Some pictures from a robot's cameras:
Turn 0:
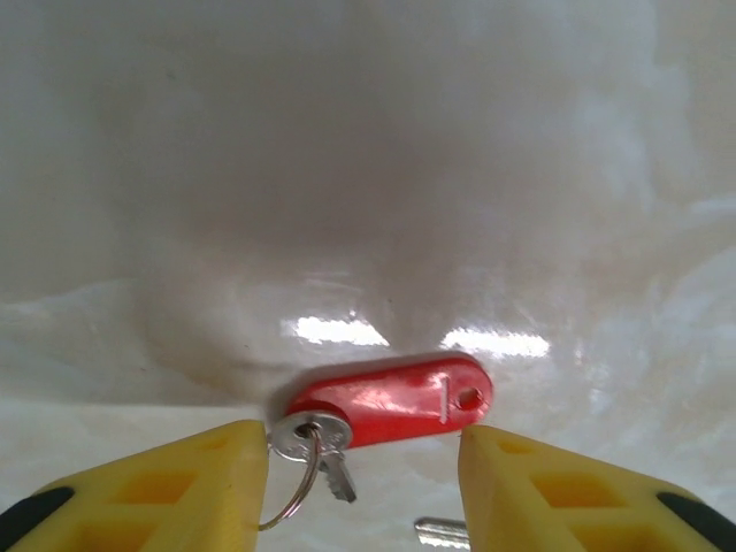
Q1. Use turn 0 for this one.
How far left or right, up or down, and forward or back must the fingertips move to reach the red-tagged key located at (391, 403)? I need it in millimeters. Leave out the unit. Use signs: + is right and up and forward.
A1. (+6, +1, +11)

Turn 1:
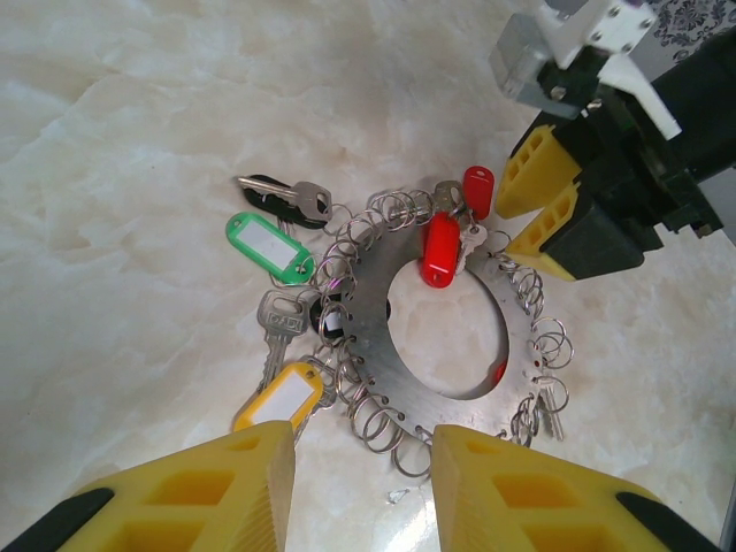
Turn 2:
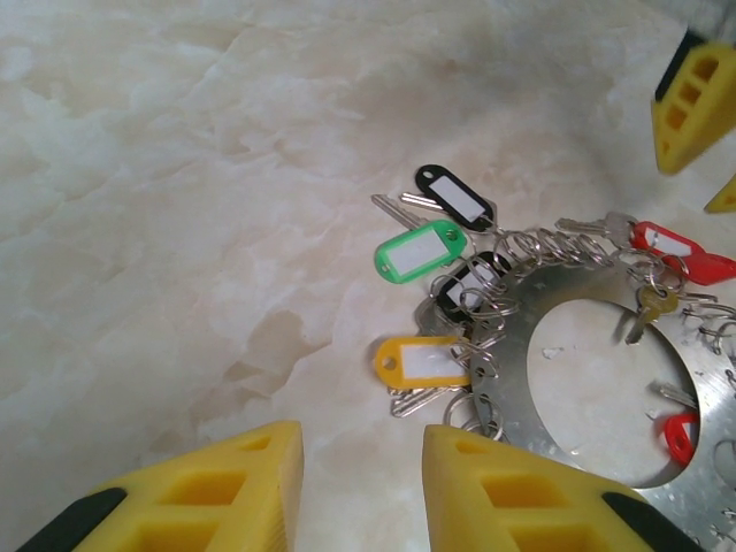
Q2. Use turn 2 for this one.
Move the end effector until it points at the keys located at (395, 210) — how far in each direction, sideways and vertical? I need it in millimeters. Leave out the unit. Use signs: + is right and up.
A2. (+16, +2)

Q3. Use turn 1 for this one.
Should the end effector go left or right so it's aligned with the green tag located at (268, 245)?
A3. left

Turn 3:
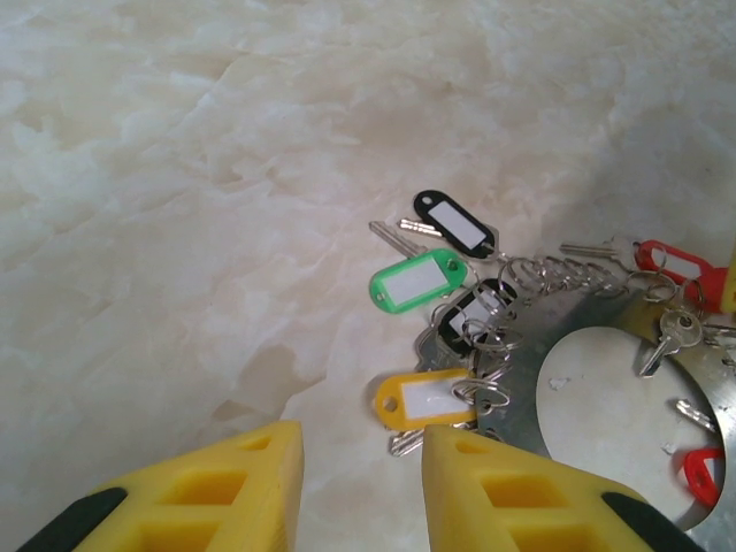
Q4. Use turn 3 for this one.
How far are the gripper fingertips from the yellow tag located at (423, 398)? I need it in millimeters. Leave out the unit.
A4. 98

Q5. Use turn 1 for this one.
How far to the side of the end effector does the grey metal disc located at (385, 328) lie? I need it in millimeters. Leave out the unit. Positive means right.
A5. +12

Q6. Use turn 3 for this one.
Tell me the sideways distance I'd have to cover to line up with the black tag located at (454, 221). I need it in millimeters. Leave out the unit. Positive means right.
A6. +47

